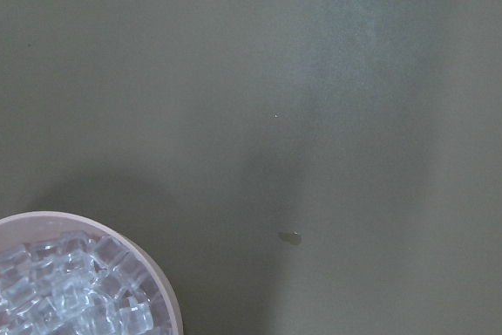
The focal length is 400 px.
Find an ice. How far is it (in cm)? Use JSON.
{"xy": [135, 317], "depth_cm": 32.3}
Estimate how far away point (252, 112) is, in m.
0.389
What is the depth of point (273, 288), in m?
0.376
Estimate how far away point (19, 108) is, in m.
0.399
